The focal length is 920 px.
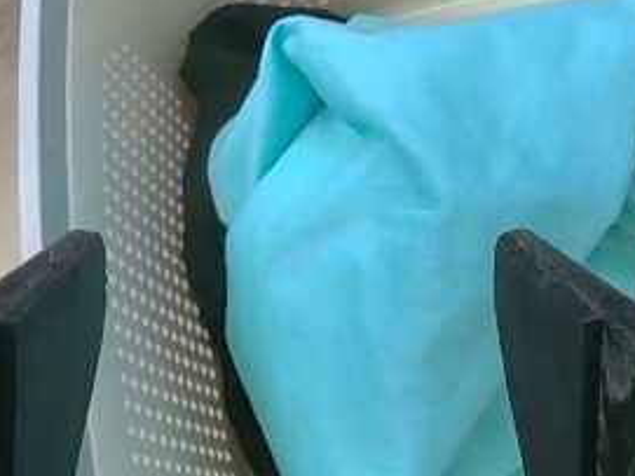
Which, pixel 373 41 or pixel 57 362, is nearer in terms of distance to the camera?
pixel 57 362

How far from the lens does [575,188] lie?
0.326 m

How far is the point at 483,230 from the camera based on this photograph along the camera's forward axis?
12.62 inches

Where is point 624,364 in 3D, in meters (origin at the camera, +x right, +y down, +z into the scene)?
(0.030, 0.012, 0.092)

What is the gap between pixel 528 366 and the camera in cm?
12.9

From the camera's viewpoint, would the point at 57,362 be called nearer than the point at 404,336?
Yes

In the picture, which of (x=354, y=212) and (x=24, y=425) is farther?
(x=354, y=212)

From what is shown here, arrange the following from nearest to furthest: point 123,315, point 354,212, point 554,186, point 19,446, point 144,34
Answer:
point 19,446, point 554,186, point 354,212, point 123,315, point 144,34

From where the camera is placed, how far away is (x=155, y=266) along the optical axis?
0.421 metres

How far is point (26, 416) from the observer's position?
108 millimetres

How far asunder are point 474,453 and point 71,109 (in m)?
0.216

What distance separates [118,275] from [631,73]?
0.712ft

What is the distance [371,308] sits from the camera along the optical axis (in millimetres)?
342

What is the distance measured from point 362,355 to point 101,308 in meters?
0.207

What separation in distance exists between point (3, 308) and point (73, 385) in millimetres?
24

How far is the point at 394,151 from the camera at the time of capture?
0.340 metres

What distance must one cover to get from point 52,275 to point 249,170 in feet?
0.899

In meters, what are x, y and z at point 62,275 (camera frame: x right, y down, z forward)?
(-0.034, 0.005, 0.122)

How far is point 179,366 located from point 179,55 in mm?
166

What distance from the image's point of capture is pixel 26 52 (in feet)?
1.178

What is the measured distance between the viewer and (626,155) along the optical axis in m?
0.330

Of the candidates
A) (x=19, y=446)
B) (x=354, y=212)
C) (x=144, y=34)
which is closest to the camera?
(x=19, y=446)

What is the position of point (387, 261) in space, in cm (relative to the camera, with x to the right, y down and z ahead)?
(2.5, 0.8, 33.8)
